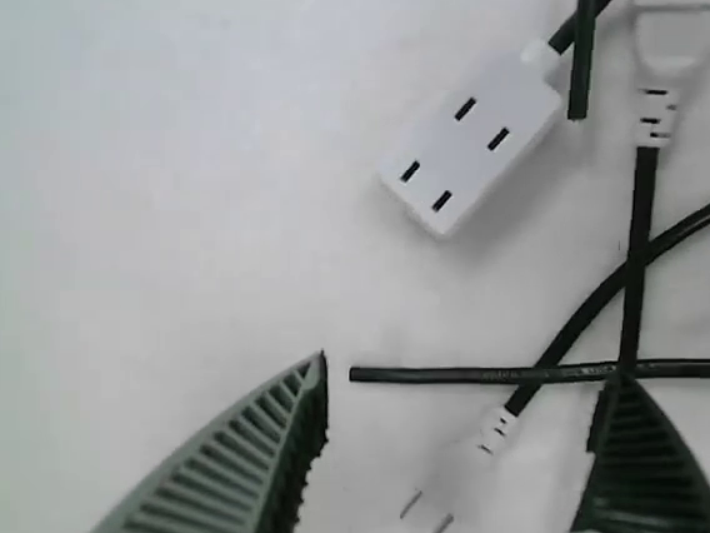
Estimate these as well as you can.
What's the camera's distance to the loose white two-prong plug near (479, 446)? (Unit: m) Looks like 0.189m.
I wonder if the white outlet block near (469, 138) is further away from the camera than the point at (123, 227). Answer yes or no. No.
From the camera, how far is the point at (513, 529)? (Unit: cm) Roughly 19.1cm.
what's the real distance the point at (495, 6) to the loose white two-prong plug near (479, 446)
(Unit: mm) Somewhere around 138mm.
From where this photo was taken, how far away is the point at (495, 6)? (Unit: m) Close to 0.166m.
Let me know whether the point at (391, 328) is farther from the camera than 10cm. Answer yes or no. Yes.
